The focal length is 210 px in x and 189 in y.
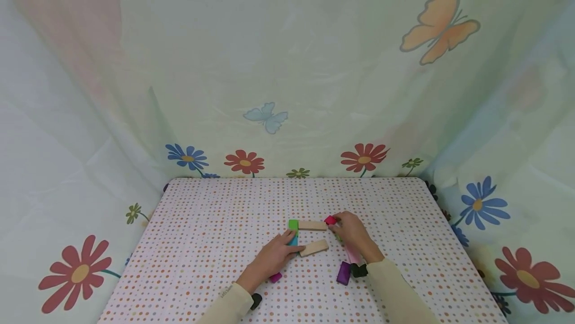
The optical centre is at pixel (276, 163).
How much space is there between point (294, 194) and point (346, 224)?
24.8 cm

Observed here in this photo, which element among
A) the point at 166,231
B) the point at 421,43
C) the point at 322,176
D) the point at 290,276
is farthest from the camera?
the point at 322,176

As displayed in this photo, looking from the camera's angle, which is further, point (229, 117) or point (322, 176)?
point (322, 176)

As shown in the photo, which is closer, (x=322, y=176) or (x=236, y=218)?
(x=236, y=218)

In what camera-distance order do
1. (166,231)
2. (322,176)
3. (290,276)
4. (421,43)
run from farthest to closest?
1. (322,176)
2. (166,231)
3. (290,276)
4. (421,43)

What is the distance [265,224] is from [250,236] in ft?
0.215

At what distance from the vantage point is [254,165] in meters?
0.803

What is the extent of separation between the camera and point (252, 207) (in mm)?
782

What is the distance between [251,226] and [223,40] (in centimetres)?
59.2

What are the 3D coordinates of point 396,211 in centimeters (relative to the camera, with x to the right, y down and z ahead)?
(41.3, 18.4, 73.2)

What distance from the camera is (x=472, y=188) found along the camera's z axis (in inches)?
25.33

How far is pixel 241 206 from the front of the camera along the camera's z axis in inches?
31.02

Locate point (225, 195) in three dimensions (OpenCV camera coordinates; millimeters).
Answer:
(-197, 141, 826)

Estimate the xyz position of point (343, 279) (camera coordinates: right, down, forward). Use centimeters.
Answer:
(18.2, 35.1, 58.1)

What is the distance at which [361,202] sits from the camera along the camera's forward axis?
2.498ft

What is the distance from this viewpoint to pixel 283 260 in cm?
56.5

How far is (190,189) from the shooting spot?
33.91 inches

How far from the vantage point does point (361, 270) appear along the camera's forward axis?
21.40 inches

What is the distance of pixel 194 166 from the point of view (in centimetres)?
82.5

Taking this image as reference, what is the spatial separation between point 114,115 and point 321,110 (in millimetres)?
567

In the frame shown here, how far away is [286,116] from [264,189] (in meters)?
0.358

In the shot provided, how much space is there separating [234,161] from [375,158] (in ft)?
1.638

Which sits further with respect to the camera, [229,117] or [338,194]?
[338,194]
